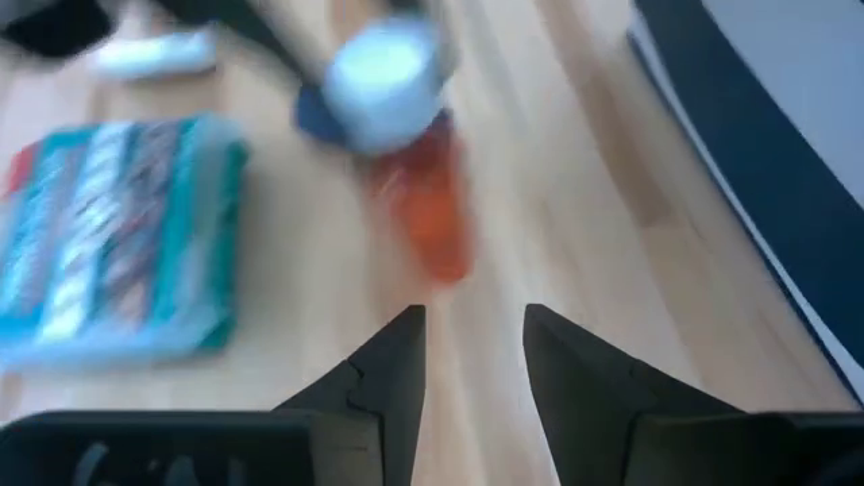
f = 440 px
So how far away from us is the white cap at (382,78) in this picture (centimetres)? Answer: 11.9
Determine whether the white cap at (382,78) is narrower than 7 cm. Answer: yes
